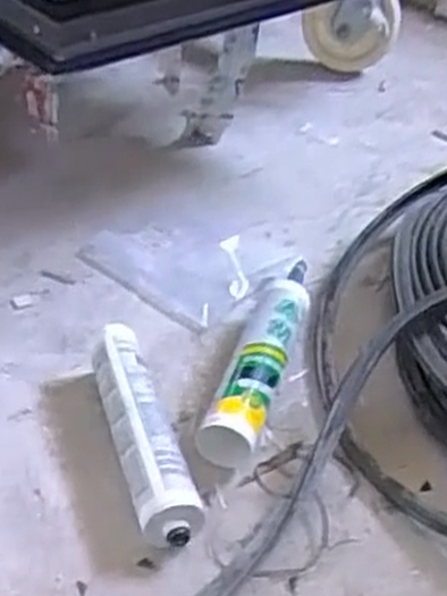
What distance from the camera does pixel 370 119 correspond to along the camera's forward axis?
4.319 ft

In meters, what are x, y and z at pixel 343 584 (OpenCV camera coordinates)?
(0.090, 0.215, 0.665)

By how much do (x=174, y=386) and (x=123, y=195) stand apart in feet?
1.232

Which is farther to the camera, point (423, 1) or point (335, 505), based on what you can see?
point (423, 1)

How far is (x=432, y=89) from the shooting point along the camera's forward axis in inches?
55.37

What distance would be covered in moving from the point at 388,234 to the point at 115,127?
424 mm

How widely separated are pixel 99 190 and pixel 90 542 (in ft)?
1.907

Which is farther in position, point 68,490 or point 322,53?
point 322,53

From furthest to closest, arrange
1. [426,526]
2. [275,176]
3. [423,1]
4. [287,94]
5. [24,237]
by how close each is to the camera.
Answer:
[423,1] → [287,94] → [275,176] → [24,237] → [426,526]

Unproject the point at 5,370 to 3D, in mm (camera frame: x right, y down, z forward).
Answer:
(-202, 67, 835)

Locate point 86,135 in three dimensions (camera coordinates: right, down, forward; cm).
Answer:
(-18.6, -21.8, 126.6)

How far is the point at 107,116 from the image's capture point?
1.274 m

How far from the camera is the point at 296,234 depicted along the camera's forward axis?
1.057m

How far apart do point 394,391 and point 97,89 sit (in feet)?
2.113

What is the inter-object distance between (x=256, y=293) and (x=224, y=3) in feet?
0.920

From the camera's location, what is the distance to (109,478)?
73.4 centimetres

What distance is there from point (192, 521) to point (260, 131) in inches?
27.87

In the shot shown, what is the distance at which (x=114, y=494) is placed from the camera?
720mm

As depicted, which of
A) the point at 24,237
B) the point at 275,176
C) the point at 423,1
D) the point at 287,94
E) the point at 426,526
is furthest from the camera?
the point at 423,1

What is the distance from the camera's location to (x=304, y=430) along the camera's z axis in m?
0.811

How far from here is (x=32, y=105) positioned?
1.122m

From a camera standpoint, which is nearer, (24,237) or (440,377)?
(440,377)

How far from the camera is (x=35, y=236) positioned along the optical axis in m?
1.041
